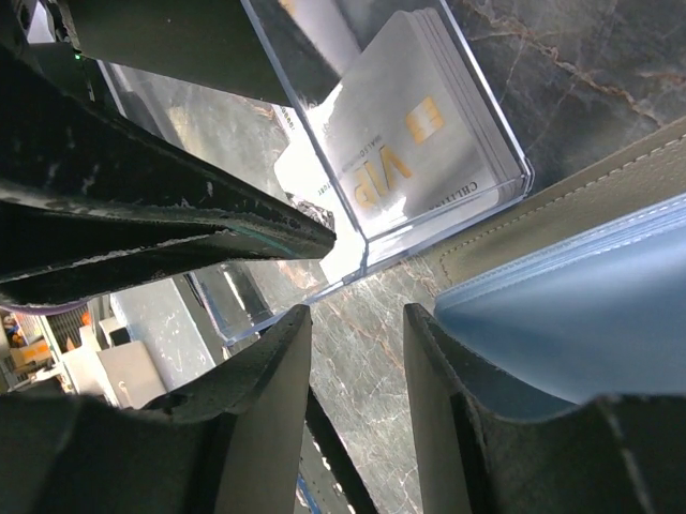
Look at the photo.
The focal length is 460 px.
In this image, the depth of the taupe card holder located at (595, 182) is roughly 4.2 in.
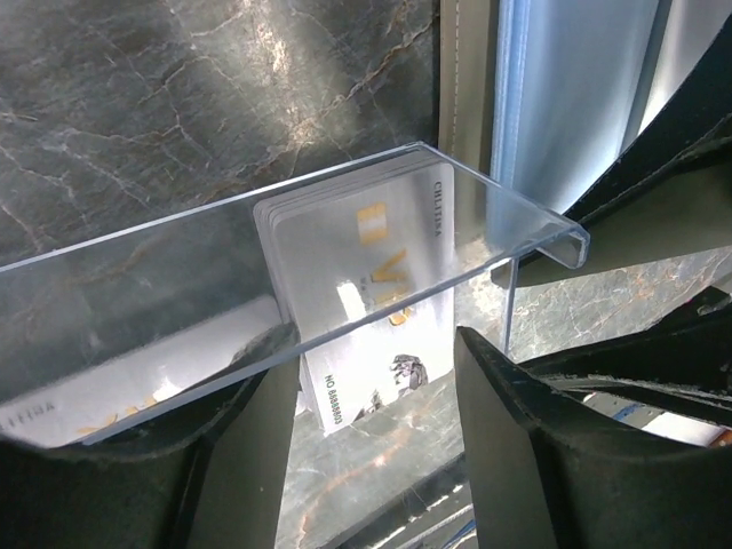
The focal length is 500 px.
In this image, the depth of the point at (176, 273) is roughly 5.3 in.
